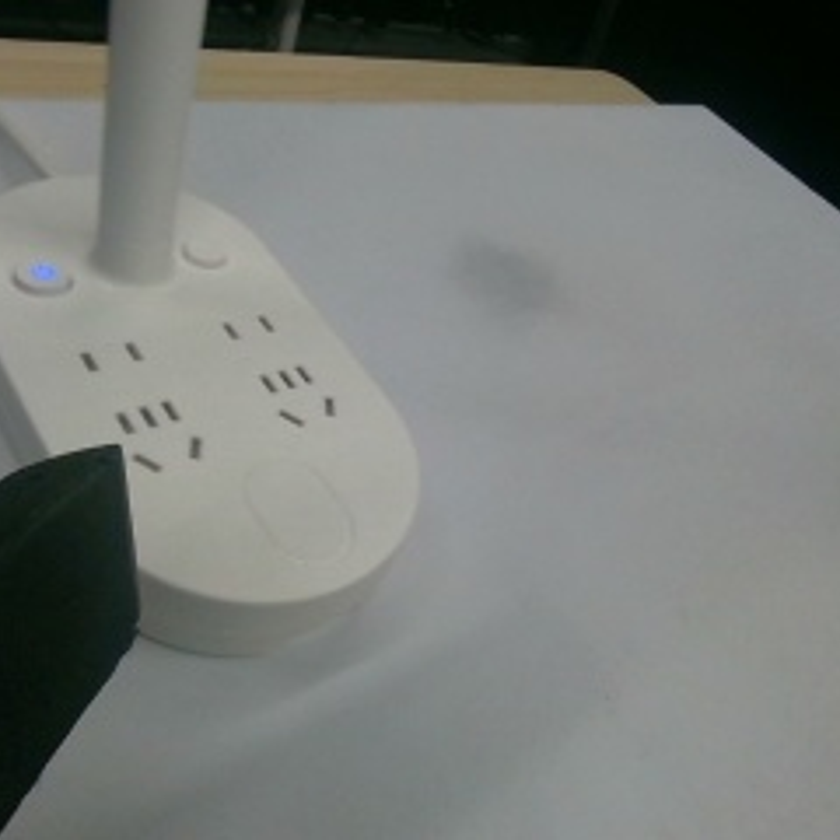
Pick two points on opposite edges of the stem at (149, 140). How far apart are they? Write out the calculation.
Real size ≈ 2.1 cm
Edge pixels: (102, 138), (182, 142)
Apparent size = √((182 − 102)² + (142 − 138)²) = 80 px
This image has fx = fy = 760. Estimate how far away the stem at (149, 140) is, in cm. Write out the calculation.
Distance from the camera = focal length × real size / apparent size = 760 × 2.1 / 80 = 19.9 cm
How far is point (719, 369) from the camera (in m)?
0.384
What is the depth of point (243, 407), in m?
0.220
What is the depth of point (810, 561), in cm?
31.0
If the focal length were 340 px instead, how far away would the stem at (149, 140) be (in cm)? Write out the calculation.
Distance from the camera = focal length × real size / apparent size = 340 × 2.1 / 80 = 8.9 cm
